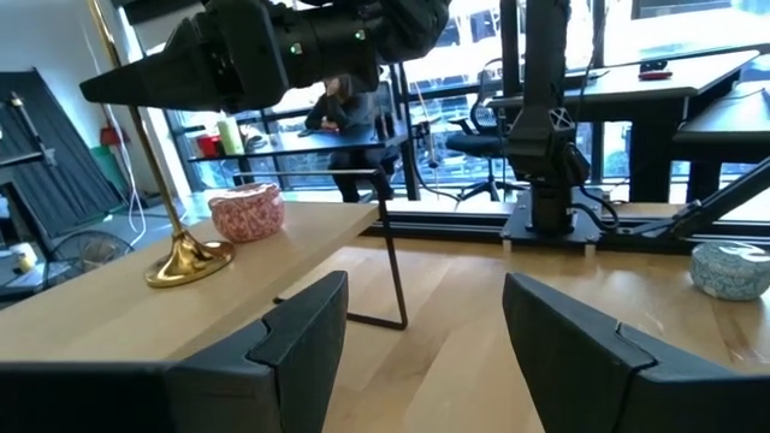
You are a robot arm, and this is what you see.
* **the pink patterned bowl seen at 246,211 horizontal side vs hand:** Left.
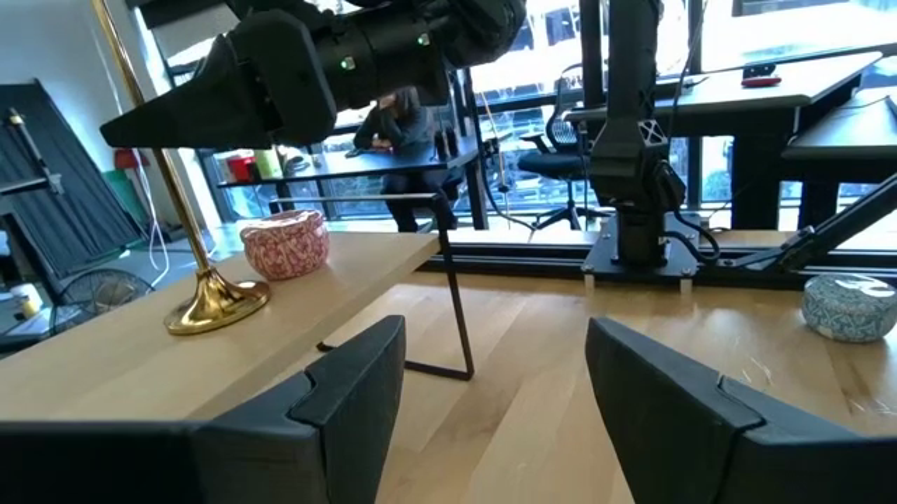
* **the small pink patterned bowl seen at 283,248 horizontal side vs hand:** Left.
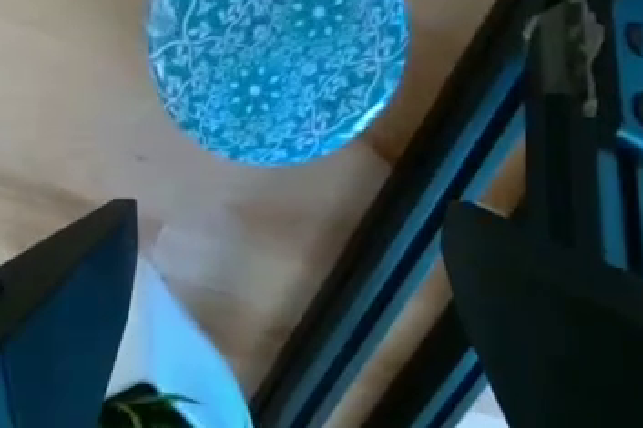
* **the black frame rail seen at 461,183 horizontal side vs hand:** Right.
